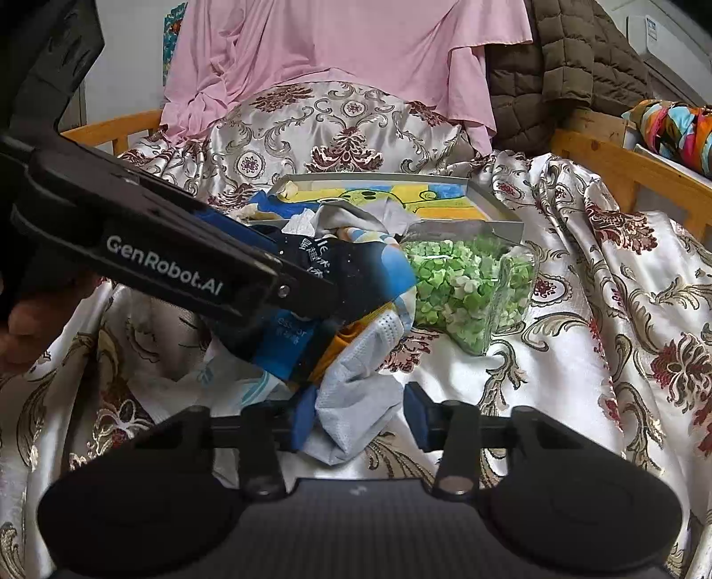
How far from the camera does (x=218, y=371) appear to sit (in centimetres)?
15.3

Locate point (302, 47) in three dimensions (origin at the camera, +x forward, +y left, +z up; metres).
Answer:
(0.825, 0.193, 0.870)

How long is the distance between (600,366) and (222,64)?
130.1 centimetres

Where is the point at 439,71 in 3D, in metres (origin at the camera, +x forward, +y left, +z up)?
(0.823, -0.250, 0.759)

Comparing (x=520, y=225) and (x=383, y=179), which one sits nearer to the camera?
(x=520, y=225)

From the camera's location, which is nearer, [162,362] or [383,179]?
[162,362]

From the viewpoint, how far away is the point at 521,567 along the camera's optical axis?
3.4cm

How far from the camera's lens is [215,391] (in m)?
0.146

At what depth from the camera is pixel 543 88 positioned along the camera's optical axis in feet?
1.861

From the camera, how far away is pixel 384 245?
0.847 ft

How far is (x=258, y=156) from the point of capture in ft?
1.898

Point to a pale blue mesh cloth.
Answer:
(356, 401)

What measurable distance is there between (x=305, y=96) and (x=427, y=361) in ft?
2.371

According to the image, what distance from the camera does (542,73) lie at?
591mm

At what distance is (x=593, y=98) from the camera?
518mm

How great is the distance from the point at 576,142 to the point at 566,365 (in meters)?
0.641

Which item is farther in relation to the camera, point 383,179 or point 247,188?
point 383,179

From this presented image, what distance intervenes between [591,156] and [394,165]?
0.440 m
